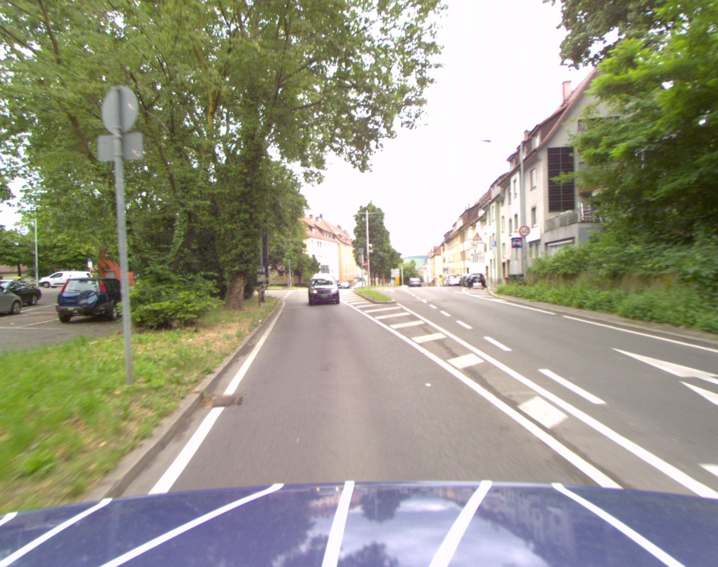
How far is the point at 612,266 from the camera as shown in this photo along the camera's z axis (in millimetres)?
13837

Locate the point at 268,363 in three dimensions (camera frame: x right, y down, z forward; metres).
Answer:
(-1.79, 1.54, 7.85)

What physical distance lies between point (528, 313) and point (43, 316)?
1998 cm

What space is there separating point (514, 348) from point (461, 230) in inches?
2524

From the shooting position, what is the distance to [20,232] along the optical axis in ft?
176

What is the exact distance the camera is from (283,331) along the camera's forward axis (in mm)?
12059

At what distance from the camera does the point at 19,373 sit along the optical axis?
622 cm

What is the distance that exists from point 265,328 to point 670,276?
1170 centimetres

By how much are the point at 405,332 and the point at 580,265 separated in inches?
382

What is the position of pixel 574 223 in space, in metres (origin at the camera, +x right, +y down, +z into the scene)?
(12.82, -3.57, 24.45)

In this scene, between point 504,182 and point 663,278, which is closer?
point 663,278

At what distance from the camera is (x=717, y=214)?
14.8m

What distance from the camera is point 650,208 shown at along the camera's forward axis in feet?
52.1

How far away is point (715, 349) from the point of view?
7.45 m

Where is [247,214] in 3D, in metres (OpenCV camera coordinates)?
(-4.13, -2.52, 14.71)

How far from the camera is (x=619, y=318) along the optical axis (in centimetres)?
1181

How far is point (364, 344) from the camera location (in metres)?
9.30

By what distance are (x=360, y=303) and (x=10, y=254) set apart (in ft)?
147

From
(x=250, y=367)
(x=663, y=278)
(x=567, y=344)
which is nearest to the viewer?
(x=250, y=367)

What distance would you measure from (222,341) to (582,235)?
21182mm

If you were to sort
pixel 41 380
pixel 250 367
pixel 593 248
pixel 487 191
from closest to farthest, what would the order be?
1. pixel 41 380
2. pixel 250 367
3. pixel 593 248
4. pixel 487 191

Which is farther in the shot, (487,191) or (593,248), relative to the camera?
(487,191)

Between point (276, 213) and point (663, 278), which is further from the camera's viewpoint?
point (276, 213)
